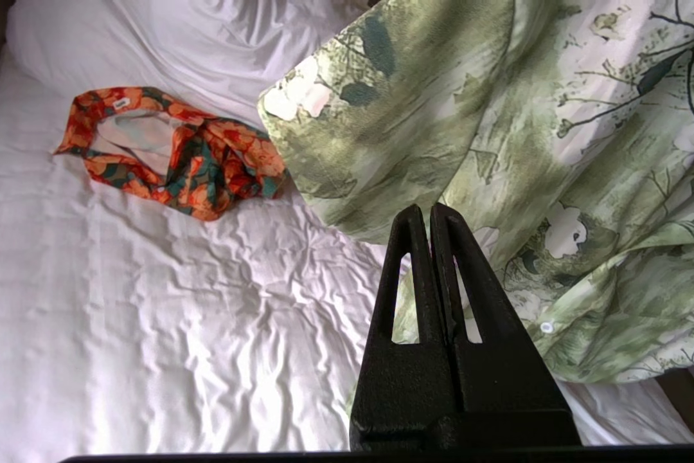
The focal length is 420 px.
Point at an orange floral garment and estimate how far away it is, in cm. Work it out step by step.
Position in the image: (225, 169)
Edge pixels: (69, 114), (279, 191)
Apparent span = sqrt((279 - 69)^2 + (191 - 114)^2) = 224 px
Physical span ≈ 45.0 cm
Distance = focal length * physical span / apparent span = 420 * 45.0 / 224 = 84.4 cm
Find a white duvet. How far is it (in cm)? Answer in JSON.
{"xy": [173, 326], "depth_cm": 64.7}
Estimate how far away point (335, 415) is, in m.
0.62
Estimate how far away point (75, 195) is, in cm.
76.6
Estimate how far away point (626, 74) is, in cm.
20.5
